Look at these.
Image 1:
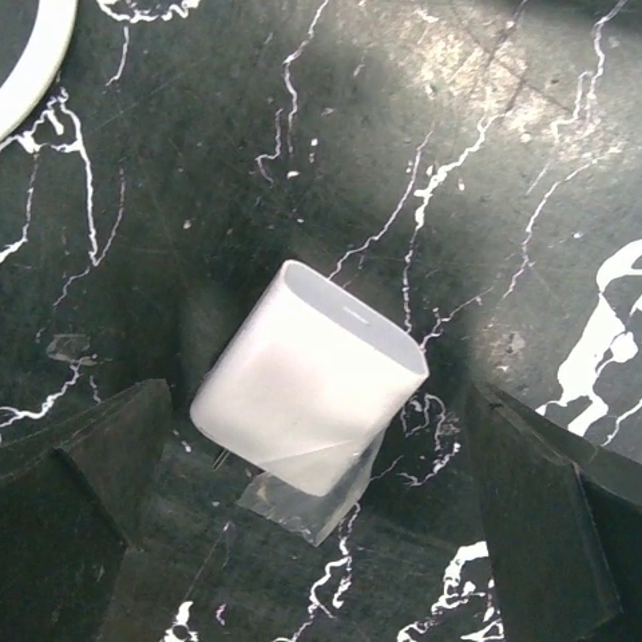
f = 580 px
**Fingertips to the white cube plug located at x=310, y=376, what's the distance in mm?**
18 millimetres from the fingertips.

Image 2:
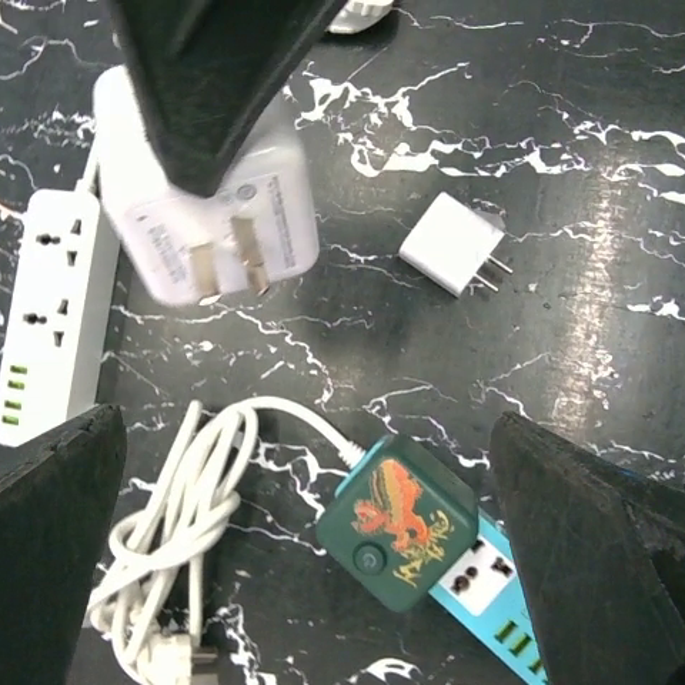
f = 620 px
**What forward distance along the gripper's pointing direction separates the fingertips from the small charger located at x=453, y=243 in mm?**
Still 176 millimetres.

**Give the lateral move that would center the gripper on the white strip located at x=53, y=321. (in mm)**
Best guess: 156 millimetres left.

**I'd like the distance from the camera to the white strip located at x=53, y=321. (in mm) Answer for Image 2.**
Around 372 millimetres.

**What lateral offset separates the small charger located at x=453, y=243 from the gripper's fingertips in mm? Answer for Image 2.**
Approximately 77 millimetres right.

